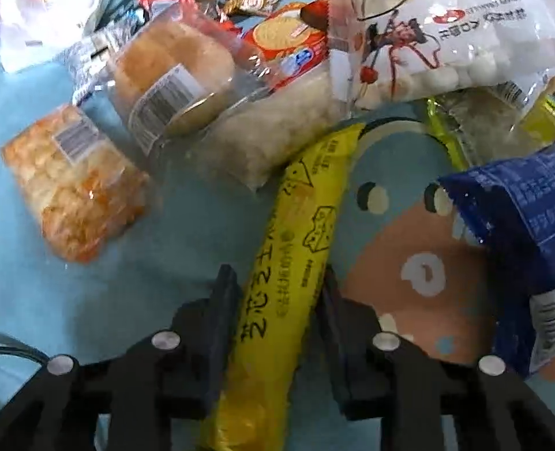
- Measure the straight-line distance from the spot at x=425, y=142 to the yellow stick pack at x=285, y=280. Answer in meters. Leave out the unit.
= 0.105
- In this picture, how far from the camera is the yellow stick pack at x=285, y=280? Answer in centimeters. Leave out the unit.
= 10.1
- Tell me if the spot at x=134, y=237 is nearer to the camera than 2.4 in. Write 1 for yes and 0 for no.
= 0
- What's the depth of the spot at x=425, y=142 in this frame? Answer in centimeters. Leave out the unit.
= 15.8
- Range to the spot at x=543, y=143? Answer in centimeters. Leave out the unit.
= 12.8
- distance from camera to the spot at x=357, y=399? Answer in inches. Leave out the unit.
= 2.7
